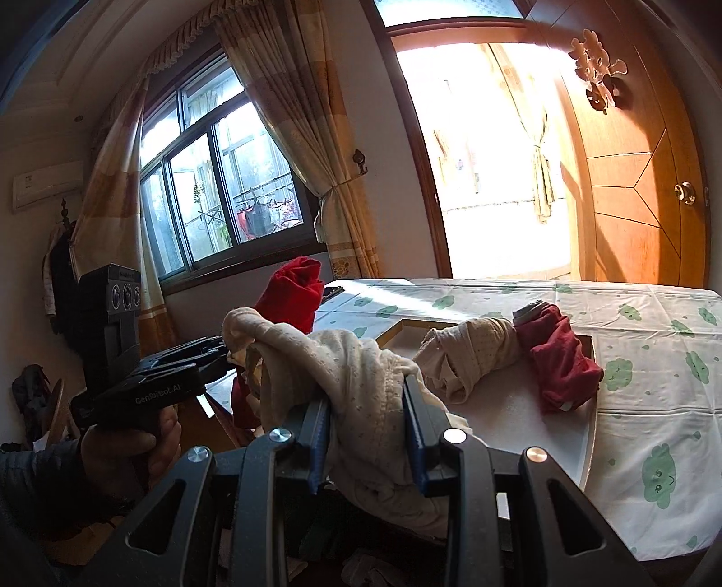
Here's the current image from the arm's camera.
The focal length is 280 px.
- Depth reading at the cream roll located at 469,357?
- roughly 10.9 inches
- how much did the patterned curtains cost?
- can't tell what they cost from a photo.
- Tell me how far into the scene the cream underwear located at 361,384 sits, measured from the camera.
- roughly 4.1 inches
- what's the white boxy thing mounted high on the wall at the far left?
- an air conditioner
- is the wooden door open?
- yes, it's open and bright light is coming through.
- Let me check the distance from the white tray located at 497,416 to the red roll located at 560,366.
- roughly 3.3 inches
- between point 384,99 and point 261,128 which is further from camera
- point 261,128
